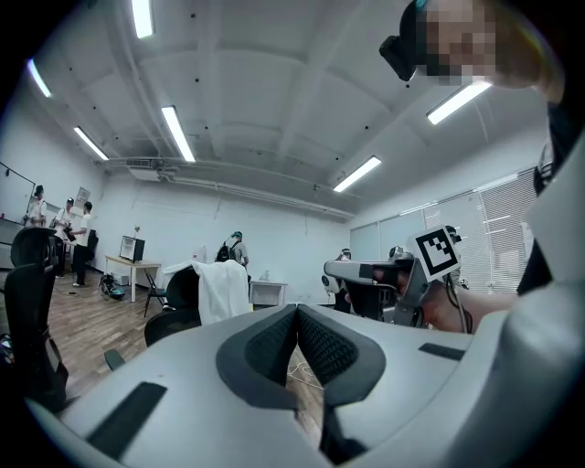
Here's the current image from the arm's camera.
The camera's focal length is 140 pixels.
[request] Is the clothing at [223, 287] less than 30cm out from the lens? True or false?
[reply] false
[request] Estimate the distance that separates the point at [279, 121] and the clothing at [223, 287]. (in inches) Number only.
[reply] 123.4
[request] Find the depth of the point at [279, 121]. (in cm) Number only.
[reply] 233.2
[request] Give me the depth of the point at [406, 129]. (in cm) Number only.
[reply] 187.3
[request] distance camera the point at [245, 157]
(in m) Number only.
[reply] 3.378
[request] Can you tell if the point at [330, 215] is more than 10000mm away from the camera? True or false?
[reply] false
